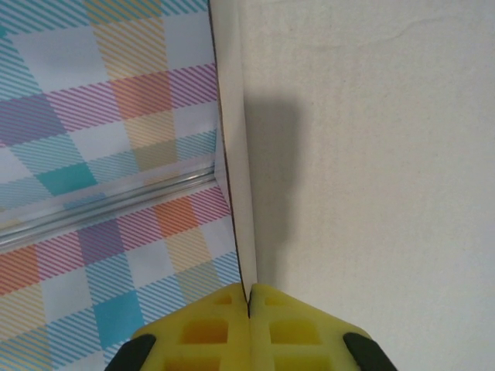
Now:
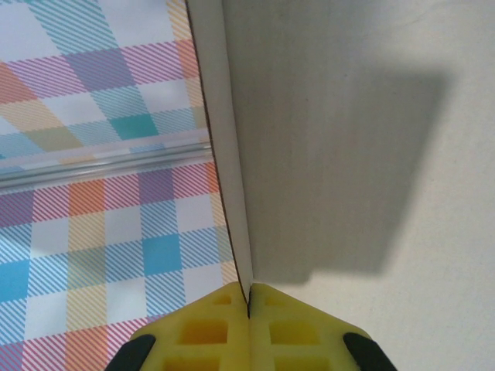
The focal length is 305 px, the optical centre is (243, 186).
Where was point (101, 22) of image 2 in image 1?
[19, 65]
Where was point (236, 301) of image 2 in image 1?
on the gripper
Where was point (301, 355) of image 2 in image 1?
on the gripper
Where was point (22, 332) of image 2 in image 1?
out of view
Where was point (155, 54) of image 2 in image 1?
[87, 97]
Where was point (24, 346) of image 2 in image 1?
out of view
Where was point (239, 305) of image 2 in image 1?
on the gripper
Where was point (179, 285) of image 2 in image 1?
hidden
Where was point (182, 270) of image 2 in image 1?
hidden
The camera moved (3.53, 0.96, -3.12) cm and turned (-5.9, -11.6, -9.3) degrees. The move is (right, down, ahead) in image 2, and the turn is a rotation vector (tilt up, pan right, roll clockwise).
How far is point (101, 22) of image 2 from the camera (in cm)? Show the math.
Same point in image 1: (19, 65)
Lens distortion: small
With the camera's turn undone = (19, 65) rotated by (5.9, 11.6, 9.3) degrees = (117, 15)
Disparity in x = 117 − 101 = 16 px
Pixels from centre = 117 − 243 = -126 px
Depth = (focal length × move right − pixels from centre × move ahead) / disparity = (305 × 3.53 − (-126) × (-3.12)) / 16 = (1076.65 − 393.12) / 16 = 683.53 / 16 = 42.7 cm
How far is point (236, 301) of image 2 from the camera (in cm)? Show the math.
Same point in image 1: it moves with the camera, so can't triangulate
Estimated depth ≈ 7.9 cm
